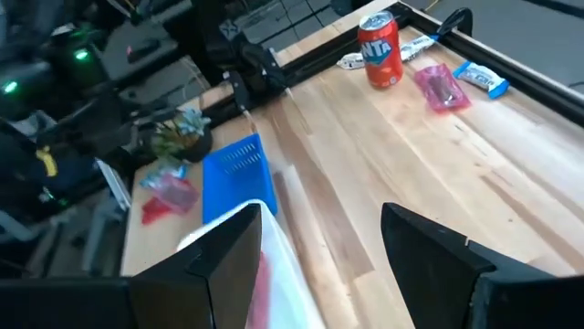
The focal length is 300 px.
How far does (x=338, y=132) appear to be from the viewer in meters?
0.538

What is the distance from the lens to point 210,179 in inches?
20.12

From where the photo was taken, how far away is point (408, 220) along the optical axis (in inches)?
3.43

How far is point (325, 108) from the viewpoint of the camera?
0.592 meters

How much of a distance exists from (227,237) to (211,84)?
1093mm

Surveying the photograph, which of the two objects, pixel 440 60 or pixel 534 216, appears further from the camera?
pixel 440 60

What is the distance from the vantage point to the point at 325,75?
2.165ft

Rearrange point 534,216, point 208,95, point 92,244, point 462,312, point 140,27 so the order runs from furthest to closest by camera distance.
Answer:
point 92,244 → point 140,27 → point 208,95 → point 534,216 → point 462,312

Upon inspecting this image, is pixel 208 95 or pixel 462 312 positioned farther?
pixel 208 95

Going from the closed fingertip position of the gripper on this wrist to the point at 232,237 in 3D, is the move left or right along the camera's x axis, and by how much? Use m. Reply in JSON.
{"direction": "left", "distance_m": 0.028}

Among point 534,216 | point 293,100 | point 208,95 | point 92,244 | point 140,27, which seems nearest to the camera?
point 534,216

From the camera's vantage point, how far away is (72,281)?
0.035 metres

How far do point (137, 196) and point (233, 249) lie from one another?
0.666 m

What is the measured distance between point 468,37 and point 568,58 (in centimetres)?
144.8

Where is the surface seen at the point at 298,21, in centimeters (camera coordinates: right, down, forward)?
(0.8, -136.6, 280.9)

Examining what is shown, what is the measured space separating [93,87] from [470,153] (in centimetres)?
51.8

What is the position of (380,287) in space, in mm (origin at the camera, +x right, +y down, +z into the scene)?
(98, 146, 352)

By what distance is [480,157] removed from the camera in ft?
1.325

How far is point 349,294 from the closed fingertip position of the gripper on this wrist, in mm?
292

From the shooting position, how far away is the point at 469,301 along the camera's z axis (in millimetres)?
60

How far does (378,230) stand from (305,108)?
0.315 metres

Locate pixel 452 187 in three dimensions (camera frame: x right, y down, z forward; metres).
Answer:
(0.206, 0.031, 0.394)

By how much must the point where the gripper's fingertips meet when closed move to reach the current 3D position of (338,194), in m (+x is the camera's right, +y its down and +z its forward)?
(0.053, 0.027, 0.346)

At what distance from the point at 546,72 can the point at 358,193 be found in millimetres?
1643

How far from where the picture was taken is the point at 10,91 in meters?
0.316

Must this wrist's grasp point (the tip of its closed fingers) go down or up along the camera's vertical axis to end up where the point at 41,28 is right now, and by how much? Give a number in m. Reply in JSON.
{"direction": "up", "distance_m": 0.170}

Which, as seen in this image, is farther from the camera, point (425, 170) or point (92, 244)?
point (92, 244)
